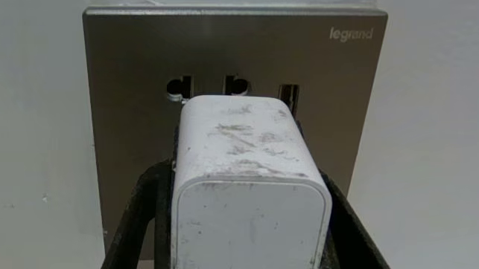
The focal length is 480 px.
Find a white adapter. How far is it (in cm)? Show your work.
Position in the image: (252, 201)
Edge pixels: (171, 240), (321, 248)
Span in pixels = sqrt((321 - 171)^2 + (248 - 240)^2) = 150 px
Real span ≈ 2.9 cm
Distance = focal length * real span / span in pixels = 480 * 2.9 / 150 = 9.3 cm
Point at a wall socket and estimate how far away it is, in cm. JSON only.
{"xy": [291, 53], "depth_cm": 14.6}
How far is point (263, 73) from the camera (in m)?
0.149
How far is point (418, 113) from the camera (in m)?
0.171
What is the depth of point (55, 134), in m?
0.164
